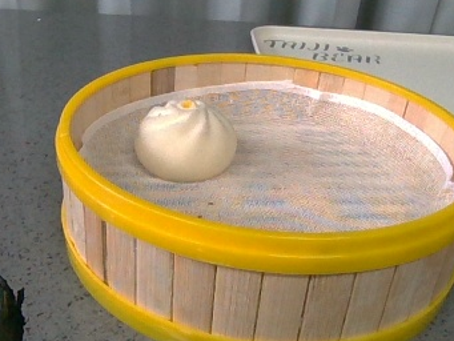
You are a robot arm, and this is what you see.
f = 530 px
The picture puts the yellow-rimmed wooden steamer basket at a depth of 19.3 centimeters.
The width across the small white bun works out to 5.8 centimeters.
